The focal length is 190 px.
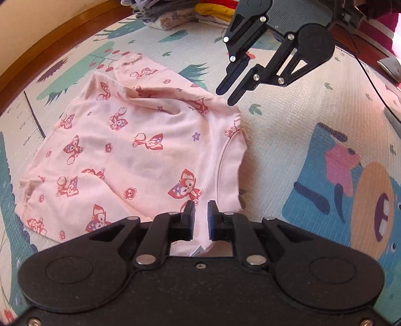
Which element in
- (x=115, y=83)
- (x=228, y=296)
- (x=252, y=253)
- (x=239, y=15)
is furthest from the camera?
(x=115, y=83)

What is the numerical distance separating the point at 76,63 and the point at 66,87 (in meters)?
0.15

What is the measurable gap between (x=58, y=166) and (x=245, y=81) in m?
0.29

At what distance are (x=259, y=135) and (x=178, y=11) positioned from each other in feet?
1.72

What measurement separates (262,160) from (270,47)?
350 millimetres

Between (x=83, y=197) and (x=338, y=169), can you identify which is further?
(x=338, y=169)

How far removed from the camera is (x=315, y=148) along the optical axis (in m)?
0.23

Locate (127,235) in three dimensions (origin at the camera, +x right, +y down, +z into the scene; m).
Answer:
(-0.034, 0.033, 0.075)

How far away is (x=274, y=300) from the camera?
0.04 meters

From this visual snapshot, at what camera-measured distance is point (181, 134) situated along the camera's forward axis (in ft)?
0.79

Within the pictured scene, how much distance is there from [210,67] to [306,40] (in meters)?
0.23

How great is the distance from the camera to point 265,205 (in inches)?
7.92

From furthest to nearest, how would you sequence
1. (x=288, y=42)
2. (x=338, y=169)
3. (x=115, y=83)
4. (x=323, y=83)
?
(x=323, y=83)
(x=115, y=83)
(x=338, y=169)
(x=288, y=42)

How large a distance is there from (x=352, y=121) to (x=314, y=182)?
175 millimetres

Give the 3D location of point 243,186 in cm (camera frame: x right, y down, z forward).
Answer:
(4.9, 2.8, 21.4)

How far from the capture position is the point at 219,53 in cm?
37.4

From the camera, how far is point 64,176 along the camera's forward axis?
0.716ft

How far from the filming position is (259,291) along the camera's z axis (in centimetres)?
4.5

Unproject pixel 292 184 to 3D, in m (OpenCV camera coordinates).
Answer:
(0.113, 0.029, 0.211)

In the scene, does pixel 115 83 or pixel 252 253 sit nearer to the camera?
pixel 252 253

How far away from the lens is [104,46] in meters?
0.48

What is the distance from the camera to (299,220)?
18.8 cm

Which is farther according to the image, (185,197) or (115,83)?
(115,83)
